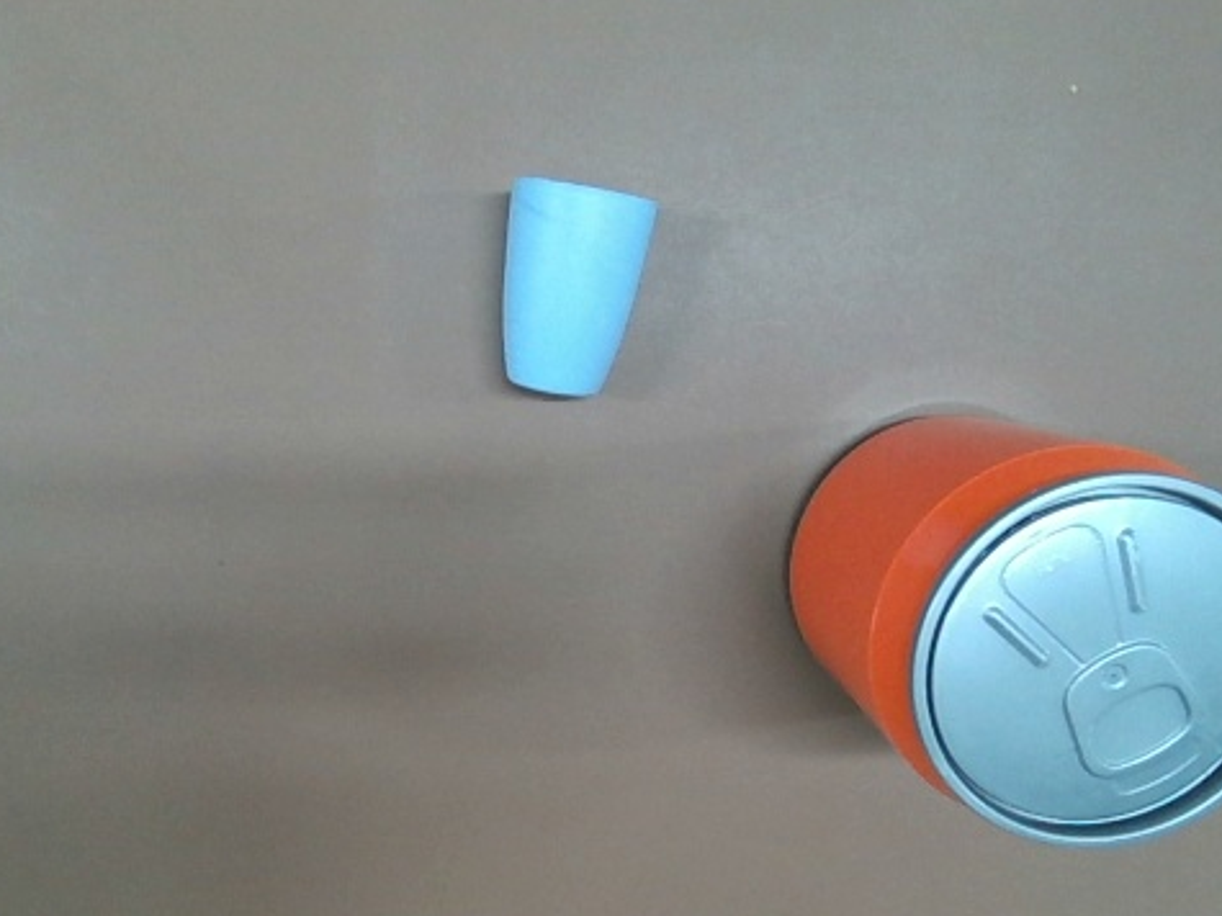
> The can at pixel (1066, 626) vs the cup at pixel (580, 240): which one is larger in actual size?
can
> The can at pixel (1066, 626): which way does the cup at pixel (580, 240) have to move to get there, right or left?
right
> To place the cup at pixel (580, 240) at the can at pixel (1066, 626), would a person move it down or up in the picture?
down
